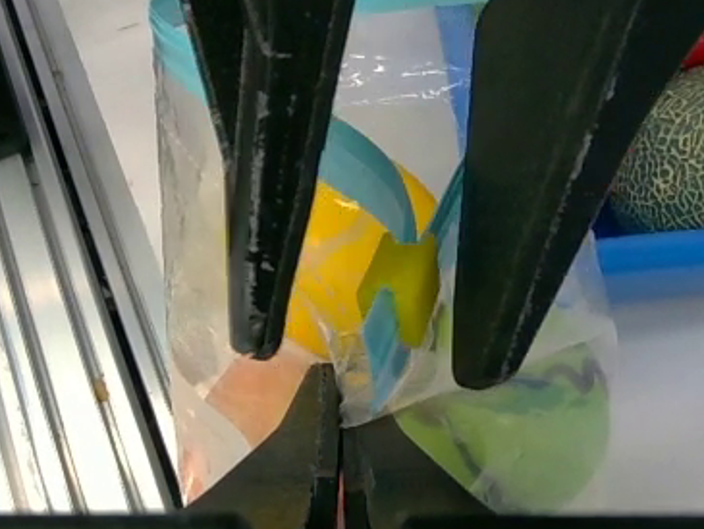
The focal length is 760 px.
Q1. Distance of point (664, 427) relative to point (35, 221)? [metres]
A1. 0.416 m

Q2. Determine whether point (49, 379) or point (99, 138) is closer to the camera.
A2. Point (49, 379)

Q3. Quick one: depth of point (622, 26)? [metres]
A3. 0.084 m

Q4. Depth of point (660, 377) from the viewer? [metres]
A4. 0.442 m

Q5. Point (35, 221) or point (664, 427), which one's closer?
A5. Point (664, 427)

